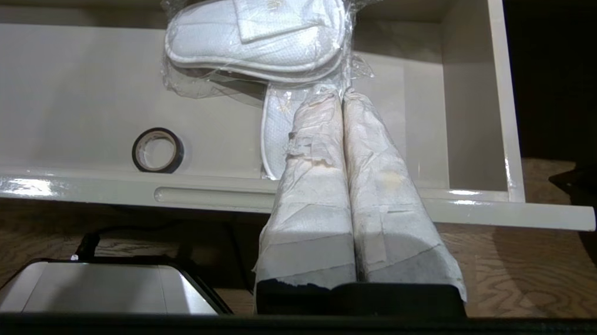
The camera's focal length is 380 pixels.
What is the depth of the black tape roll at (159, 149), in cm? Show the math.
Actual size ≈ 6.3 cm
Edges: (133, 148), (183, 151)
Size in pixels = √((183 − 133)² + (151 − 148)²) = 50 px
Depth = focal length × actual size ÷ size in pixels = 380 × 6.3 ÷ 50 = 47.9 cm
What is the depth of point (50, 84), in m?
0.504
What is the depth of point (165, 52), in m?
0.507
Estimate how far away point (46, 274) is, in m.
0.574
